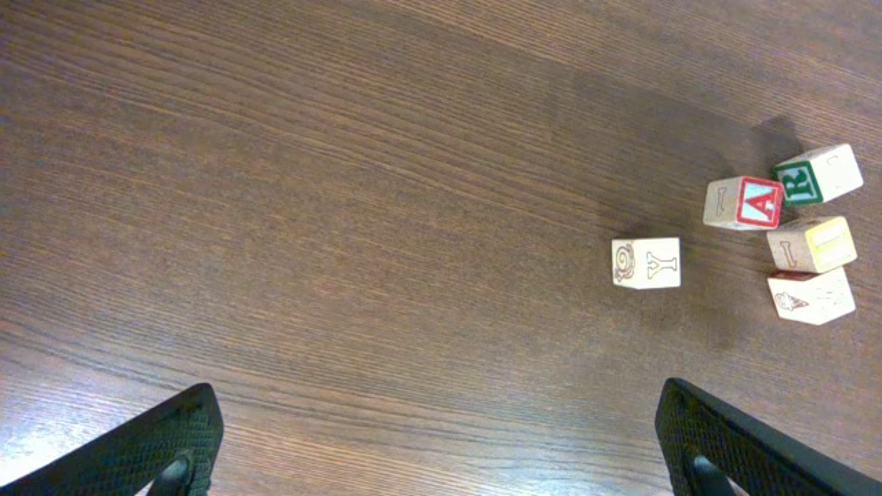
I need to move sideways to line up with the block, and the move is 20.0 cm to the right.
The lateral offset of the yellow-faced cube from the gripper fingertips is 25.0 cm to the right.
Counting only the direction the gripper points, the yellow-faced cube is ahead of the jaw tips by 18.8 cm.
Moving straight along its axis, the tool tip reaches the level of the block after 19.5 cm.
